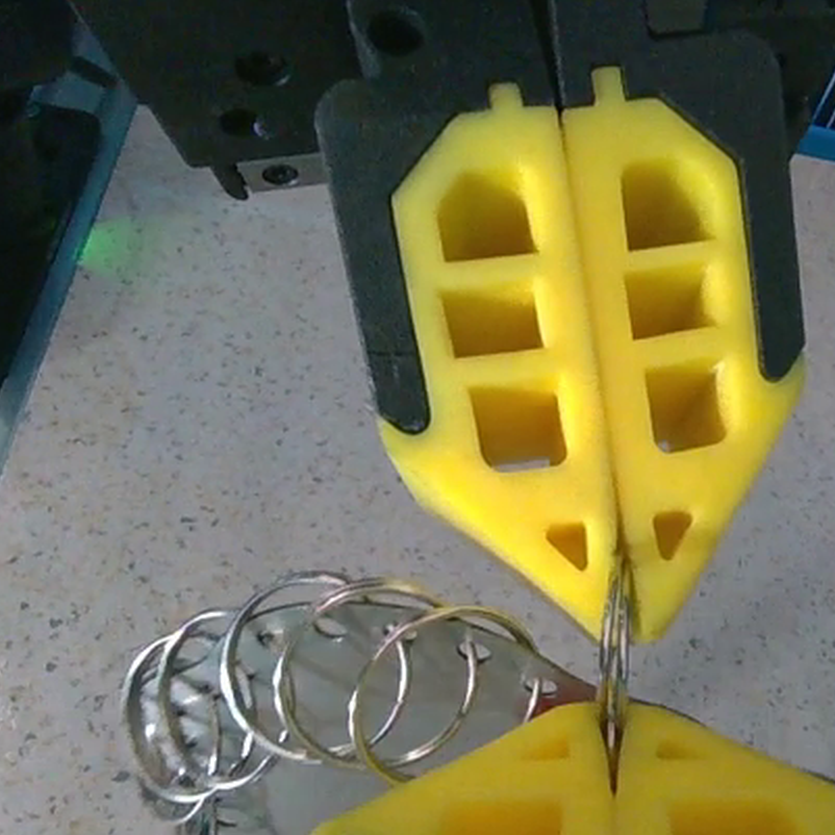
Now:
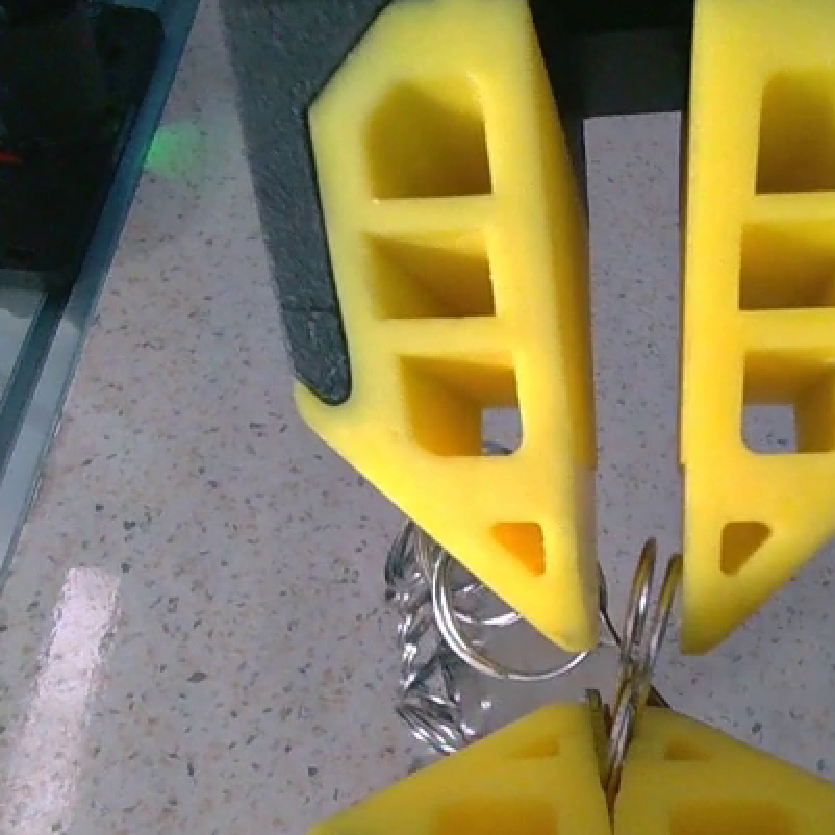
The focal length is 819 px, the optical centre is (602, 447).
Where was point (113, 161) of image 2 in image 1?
[48, 258]
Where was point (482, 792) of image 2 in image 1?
on the gripper
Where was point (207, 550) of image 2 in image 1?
[135, 646]
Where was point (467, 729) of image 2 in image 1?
hidden
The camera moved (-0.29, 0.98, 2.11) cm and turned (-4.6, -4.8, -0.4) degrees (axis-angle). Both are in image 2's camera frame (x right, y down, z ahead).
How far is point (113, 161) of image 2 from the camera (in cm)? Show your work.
Same point in image 1: (48, 258)
Lens distortion: too large to triangulate
Estimated depth ≈ 37.2 cm
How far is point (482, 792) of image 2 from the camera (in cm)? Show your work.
Same point in image 1: it moves with the camera, so can't triangulate
Estimated depth ≈ 7.2 cm
